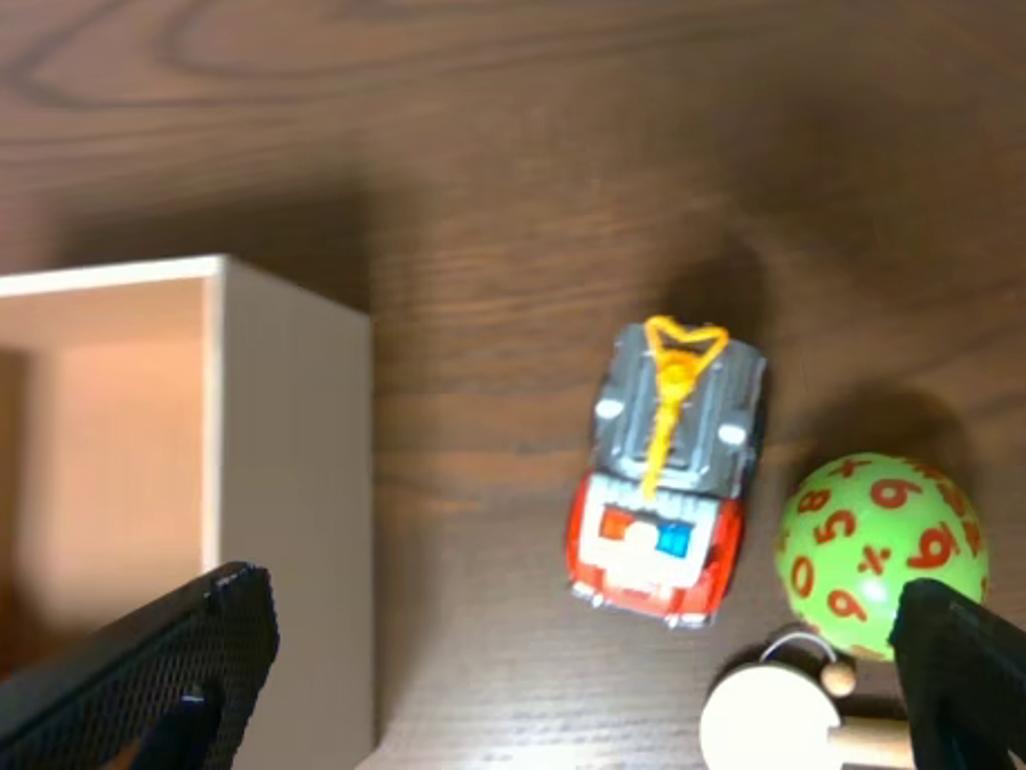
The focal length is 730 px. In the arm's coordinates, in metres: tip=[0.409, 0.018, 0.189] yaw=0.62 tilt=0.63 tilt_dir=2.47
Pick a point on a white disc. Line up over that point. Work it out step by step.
White disc: at (771, 715)
Spot straight below the gripper: (663, 551)
Gap right in the picture ≈ 0.033 m
Gap up in the picture ≈ -0.063 m
Picture right, in the arm's axes = (cos(yaw), sin(yaw)) = (cos(0.62), sin(0.62)) = (0.814, 0.581)
Picture up, in the arm's axes = (-sin(yaw), cos(yaw)) = (-0.581, 0.814)
Move = gap right × picture right + gap up × picture up = 0.033 × (0.814, 0.581) + (-0.063) × (-0.581, 0.814) = (0.063, -0.032) m
Target = tip + move = (0.409, 0.018) + (0.063, -0.032) = (0.472, -0.014) m
Length of the move = √(0.063² + (-0.032)²) = 0.071 m
Lined up to begin with (within 0.02 m)? 0.071 ≥ 0.02, so no
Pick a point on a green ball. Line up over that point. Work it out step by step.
Green ball: at (881, 531)
Spot straight below the gripper: (663, 551)
Gap right in the picture ≈ 0.064 m
Gap up in the picture ≈ 0.006 m
Picture right, in the arm's axes = (cos(yaw), sin(yaw)) = (cos(0.62), sin(0.62)) = (0.814, 0.581)
Picture up, in the arm's axes = (-sin(yaw), cos(yaw)) = (-0.581, 0.814)
Move = gap right × picture right + gap up × picture up = 0.064 × (0.814, 0.581) + 0.006 × (-0.581, 0.814) = (0.049, 0.042) m
Target = tip + move = (0.409, 0.018) + (0.049, 0.042) = (0.458, 0.060) m
Length of the move = √(0.049² + 0.042²) = 0.065 m
Lined up to begin with (within 0.02 m)? 0.065 ≥ 0.02, so no
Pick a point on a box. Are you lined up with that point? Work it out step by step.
Box: at (119, 408)
Spot straight below the gripper: (663, 551)
Gap right in the picture ≈ -0.262 m
Gap up in the picture ≈ 0.054 m
Picture right, in the arm's axes = (cos(yaw), sin(yaw)) = (cos(0.62), sin(0.62)) = (0.814, 0.581)
Picture up, in the arm's axes = (-sin(yaw), cos(yaw)) = (-0.581, 0.814)
Move = gap right × picture right + gap up × picture up = -0.262 × (0.814, 0.581) + 0.054 × (-0.581, 0.814) = (-0.245, -0.108) m
Target = tip + move = (0.409, 0.018) + (-0.245, -0.108) = (0.164, -0.090) m
Length of the move = √((-0.245)² + (-0.108)²) = 0.268 m
Lined up (within 0.02 m)? 0.268 ≥ 0.02, so no
